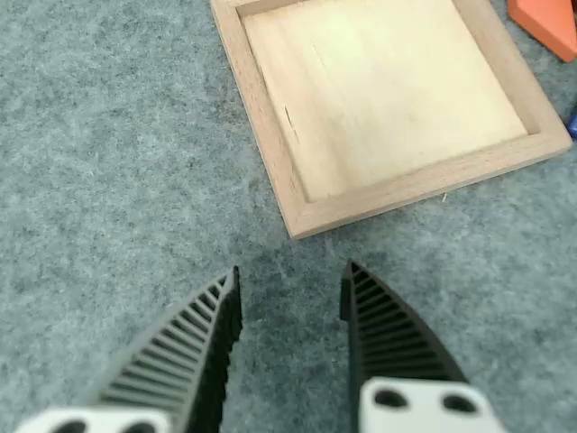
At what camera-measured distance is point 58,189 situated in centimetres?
17.4

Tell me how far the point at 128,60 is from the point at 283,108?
7.8cm

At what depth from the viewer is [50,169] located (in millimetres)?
177

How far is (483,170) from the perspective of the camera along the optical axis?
0.522 feet

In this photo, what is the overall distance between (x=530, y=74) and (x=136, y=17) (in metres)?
0.180

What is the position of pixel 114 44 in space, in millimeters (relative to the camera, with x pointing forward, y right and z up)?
(195, -78, 79)

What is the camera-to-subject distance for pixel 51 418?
73 millimetres

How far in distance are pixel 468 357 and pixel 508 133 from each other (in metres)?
0.093

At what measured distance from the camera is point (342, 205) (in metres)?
0.158

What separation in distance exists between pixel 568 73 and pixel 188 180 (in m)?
0.174

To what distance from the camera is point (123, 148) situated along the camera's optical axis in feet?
0.587

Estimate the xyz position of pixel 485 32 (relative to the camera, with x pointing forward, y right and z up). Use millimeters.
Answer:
(180, 90, 78)

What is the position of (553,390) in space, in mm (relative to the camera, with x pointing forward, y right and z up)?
(150, 101, -66)

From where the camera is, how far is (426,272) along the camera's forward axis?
15.9cm

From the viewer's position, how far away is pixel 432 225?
16.3 centimetres

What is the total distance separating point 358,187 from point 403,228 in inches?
0.96

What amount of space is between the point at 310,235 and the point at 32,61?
0.154 m

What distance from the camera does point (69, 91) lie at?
18.8 centimetres
